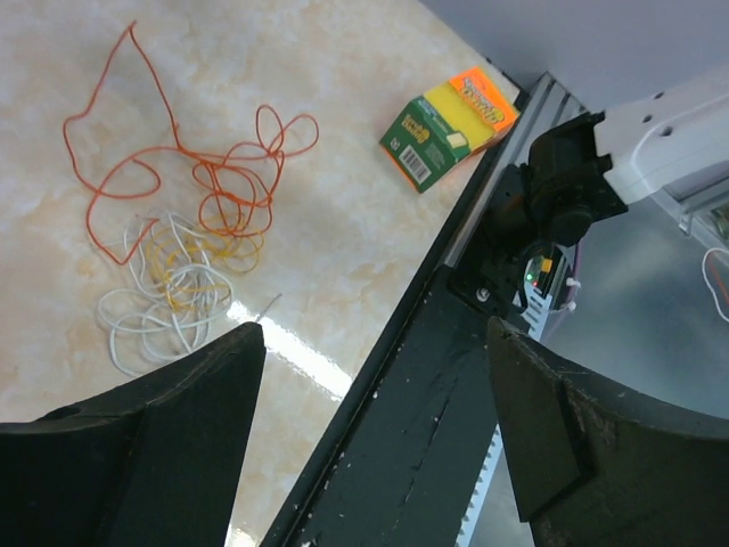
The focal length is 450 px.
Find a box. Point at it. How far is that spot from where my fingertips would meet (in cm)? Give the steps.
Where the fingertips would meet: pixel (373, 331), depth ~ 14.9 cm
Box: pixel (464, 114), depth ~ 42.8 cm
Ahead = object depth - fingertip depth = 42.8 - 14.9 = 27.9 cm
Right of the fingertips ~ 8.9 cm
Down from the fingertips ~ -17.3 cm
Distance = sqrt(ahead**2 + right**2 + down**2) = sqrt(27.9**2 + 8.9**2 + (-17.3)**2) = 34.0 cm
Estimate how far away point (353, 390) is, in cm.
36.2
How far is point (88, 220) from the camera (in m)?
0.316
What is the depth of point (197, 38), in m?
0.411
